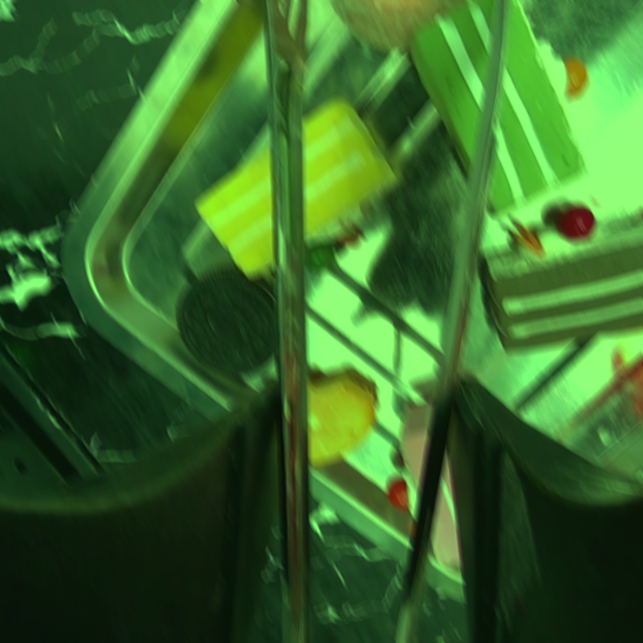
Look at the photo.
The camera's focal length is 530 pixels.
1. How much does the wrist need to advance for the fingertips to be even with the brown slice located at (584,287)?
~4.4 centimeters
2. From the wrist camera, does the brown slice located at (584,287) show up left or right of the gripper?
right
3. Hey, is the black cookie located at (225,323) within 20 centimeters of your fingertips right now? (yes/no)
yes
